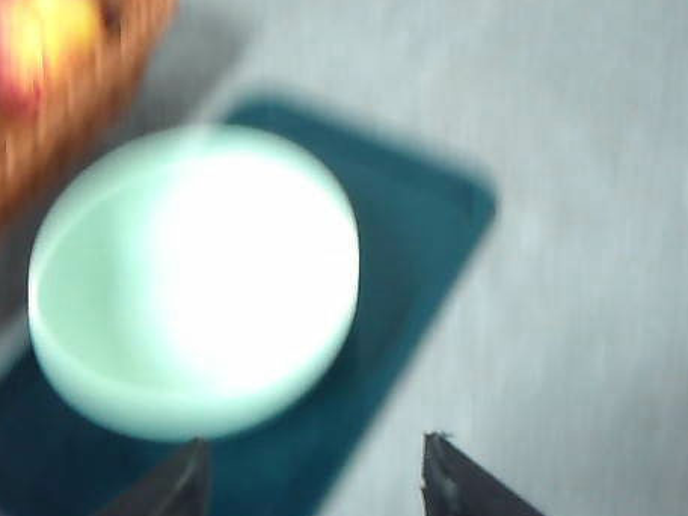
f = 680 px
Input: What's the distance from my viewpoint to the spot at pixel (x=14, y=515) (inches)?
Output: Around 11.0in
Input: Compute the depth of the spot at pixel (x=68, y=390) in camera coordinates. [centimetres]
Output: Around 31.1cm
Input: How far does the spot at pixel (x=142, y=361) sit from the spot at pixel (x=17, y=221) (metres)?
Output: Around 0.125m
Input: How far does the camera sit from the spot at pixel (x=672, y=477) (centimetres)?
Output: Around 29.0cm
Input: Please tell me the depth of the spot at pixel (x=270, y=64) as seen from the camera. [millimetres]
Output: Around 417mm
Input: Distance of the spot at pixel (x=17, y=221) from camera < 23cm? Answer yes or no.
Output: No
